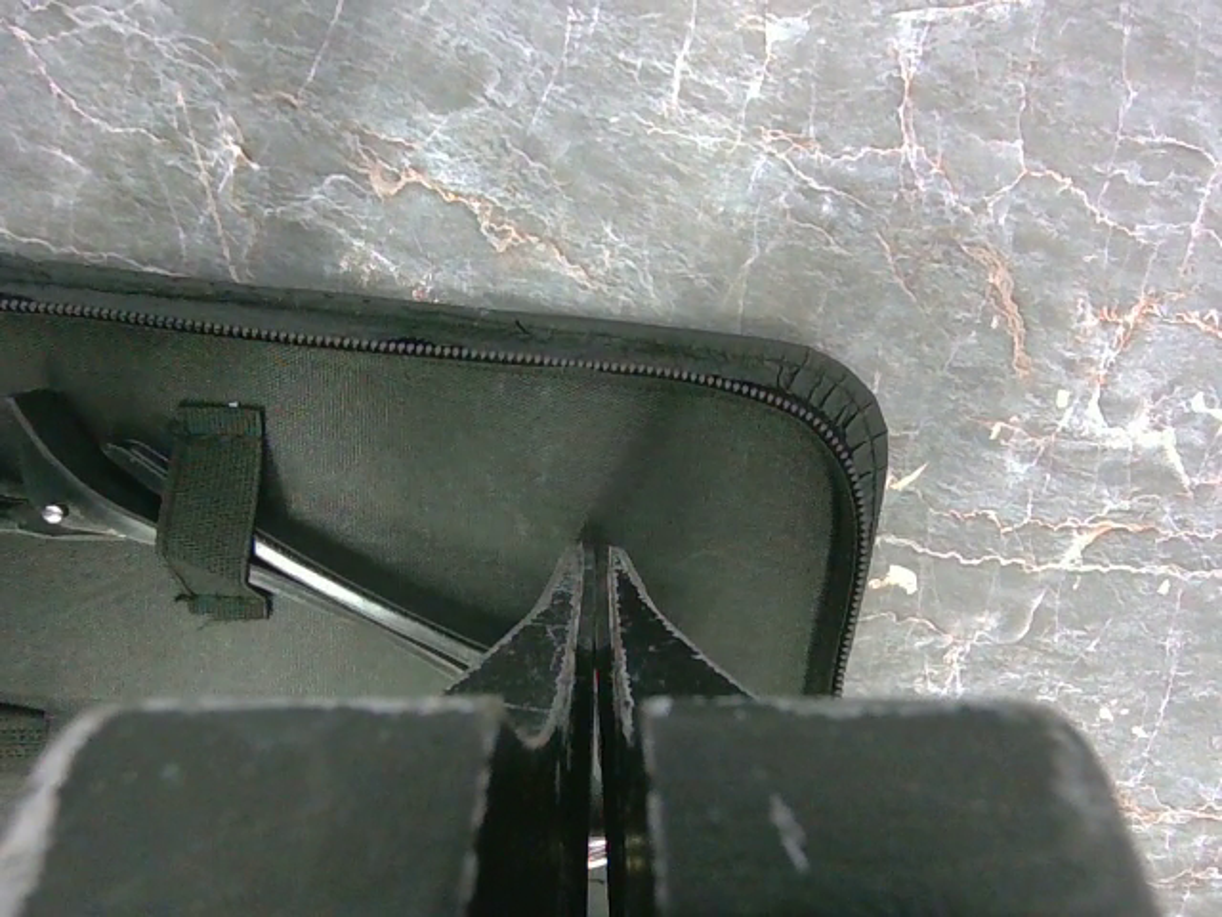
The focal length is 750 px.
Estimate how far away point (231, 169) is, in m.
0.138
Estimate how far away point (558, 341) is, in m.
0.139
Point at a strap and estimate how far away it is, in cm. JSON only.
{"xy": [205, 526], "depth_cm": 13.7}
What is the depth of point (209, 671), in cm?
15.4
